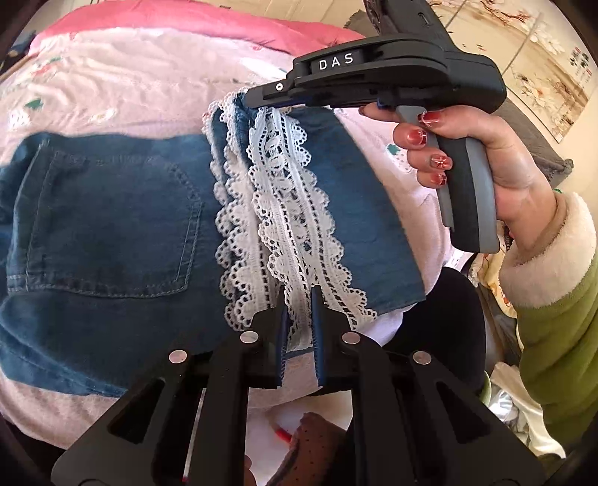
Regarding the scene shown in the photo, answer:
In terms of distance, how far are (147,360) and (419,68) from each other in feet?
0.606

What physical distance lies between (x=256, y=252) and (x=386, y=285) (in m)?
0.098

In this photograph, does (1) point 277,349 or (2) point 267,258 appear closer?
(1) point 277,349

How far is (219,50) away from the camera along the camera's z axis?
0.380 m

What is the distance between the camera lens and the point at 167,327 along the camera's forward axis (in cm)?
9.0

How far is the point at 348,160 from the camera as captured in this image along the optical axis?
213 millimetres

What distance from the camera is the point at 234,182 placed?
0.145 m

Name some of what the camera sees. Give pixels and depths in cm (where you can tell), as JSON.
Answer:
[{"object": "back pocket", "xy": [112, 228], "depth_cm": 9.1}, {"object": "white lace hem", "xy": [295, 224]}]

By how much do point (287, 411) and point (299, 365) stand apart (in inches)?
18.36

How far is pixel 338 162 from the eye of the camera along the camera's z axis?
0.207 metres

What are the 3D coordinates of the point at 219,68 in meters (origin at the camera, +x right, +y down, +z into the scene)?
(-0.146, -0.315, 0.321)

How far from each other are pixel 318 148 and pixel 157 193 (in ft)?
0.479

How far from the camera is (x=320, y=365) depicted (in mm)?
71

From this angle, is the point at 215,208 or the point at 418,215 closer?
the point at 215,208

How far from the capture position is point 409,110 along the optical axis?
0.370ft

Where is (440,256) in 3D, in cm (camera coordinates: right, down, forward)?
(20.4, 2.5, 28.6)

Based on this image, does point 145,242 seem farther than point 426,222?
No

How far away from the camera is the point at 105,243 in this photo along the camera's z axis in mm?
84
